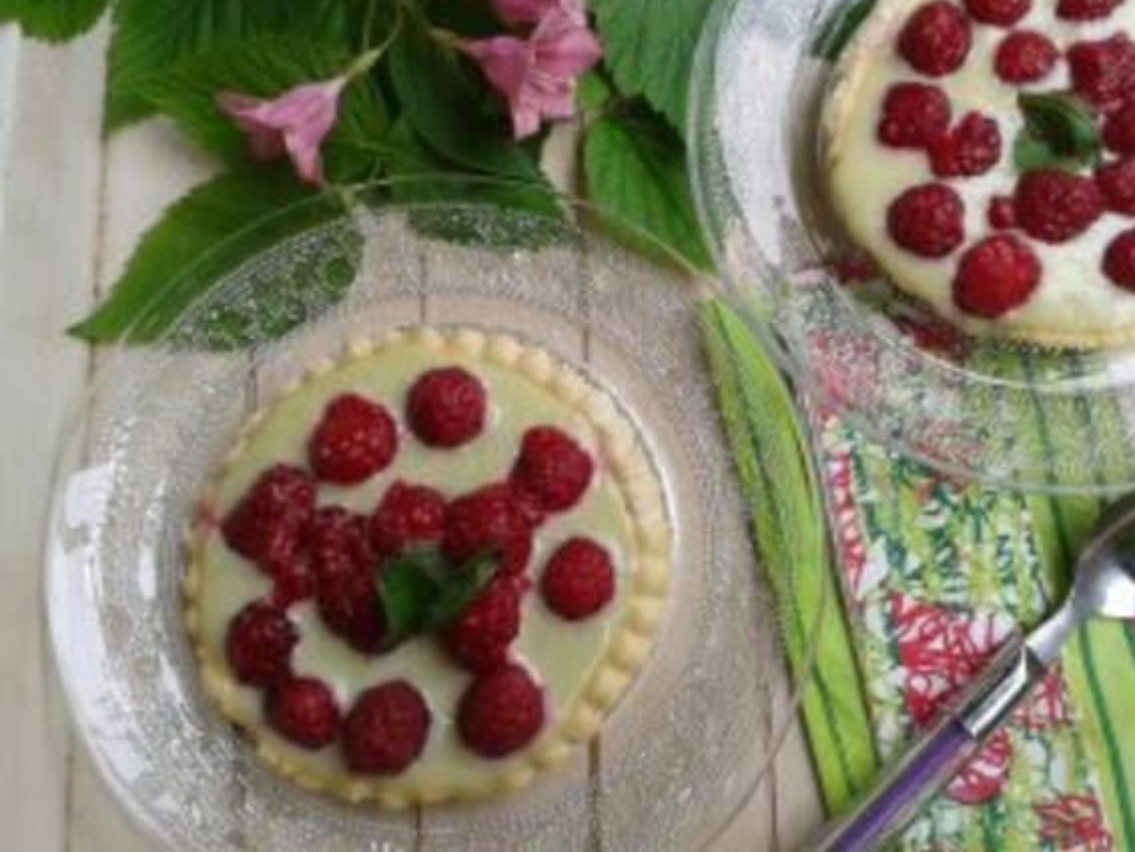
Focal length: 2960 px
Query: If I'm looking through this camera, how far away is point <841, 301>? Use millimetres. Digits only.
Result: 697
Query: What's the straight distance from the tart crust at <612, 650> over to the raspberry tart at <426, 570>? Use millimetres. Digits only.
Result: 50
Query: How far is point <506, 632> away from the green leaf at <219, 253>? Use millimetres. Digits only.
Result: 109
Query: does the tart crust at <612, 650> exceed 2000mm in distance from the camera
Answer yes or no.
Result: No.
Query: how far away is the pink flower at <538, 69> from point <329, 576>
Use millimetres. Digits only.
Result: 122
